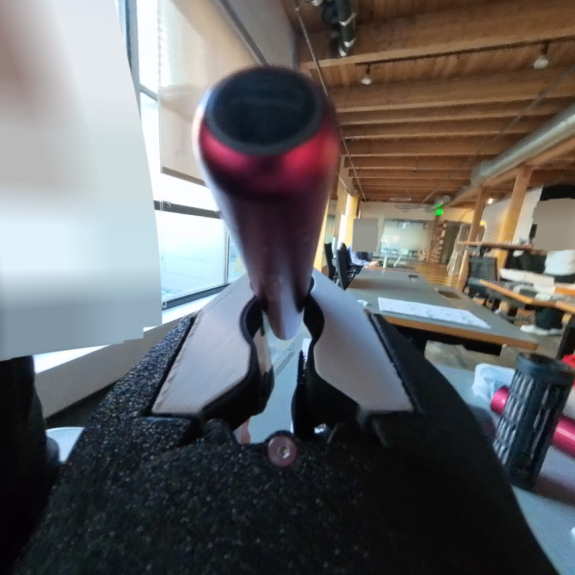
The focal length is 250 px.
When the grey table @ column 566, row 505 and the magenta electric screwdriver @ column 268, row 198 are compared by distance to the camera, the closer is the magenta electric screwdriver.
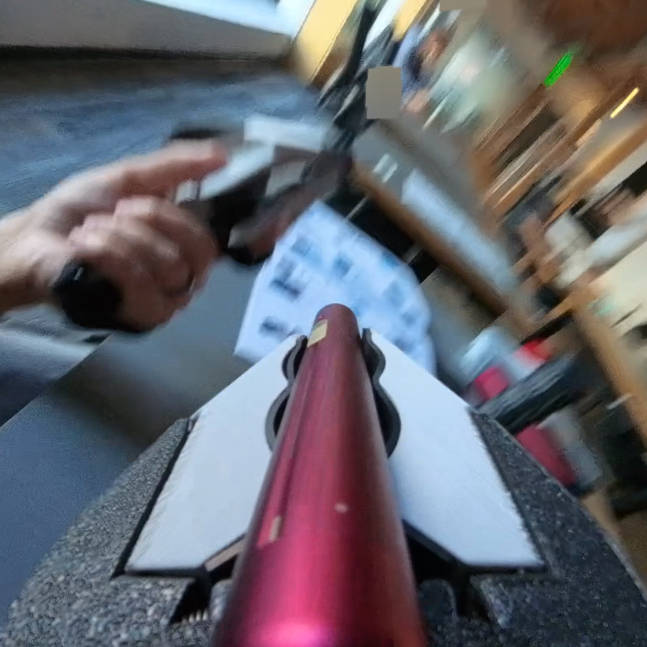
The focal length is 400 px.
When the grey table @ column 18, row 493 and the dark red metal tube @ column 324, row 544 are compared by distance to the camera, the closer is the dark red metal tube.
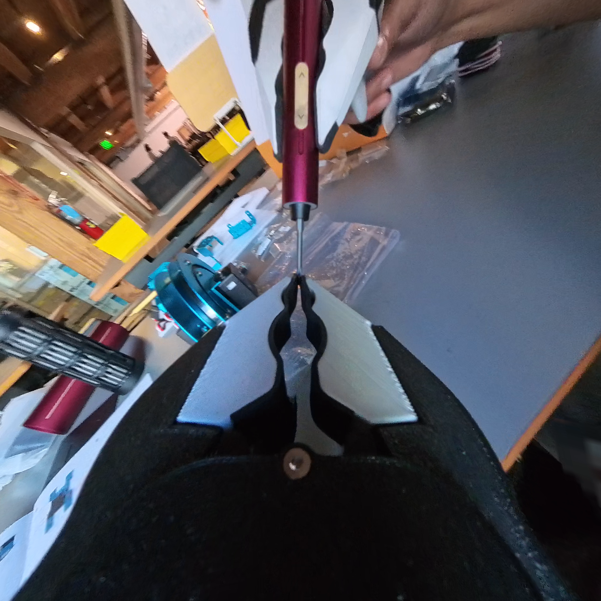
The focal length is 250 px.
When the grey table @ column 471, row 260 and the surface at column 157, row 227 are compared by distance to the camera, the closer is the grey table @ column 471, row 260.
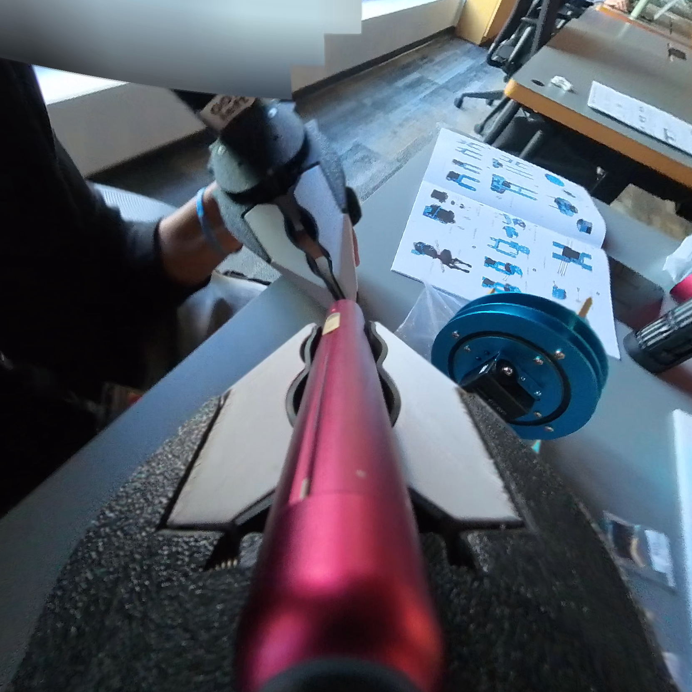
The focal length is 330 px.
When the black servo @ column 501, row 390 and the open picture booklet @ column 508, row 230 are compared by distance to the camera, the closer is the black servo.
